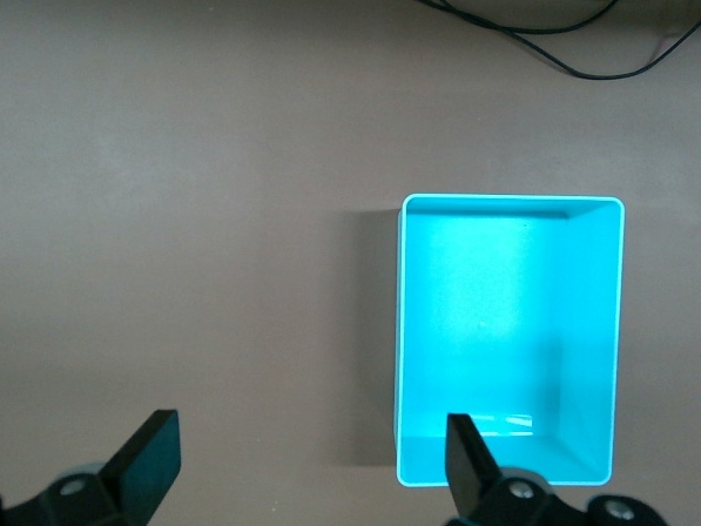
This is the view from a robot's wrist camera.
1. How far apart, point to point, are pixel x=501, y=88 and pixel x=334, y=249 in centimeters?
29.8 centimetres
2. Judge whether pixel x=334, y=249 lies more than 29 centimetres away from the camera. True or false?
true
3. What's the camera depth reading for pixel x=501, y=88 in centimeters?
57.9 centimetres
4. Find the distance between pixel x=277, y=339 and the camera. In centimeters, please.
58.5 centimetres
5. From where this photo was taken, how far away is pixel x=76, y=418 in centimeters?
58.1 centimetres
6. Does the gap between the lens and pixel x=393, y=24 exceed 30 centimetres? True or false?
true
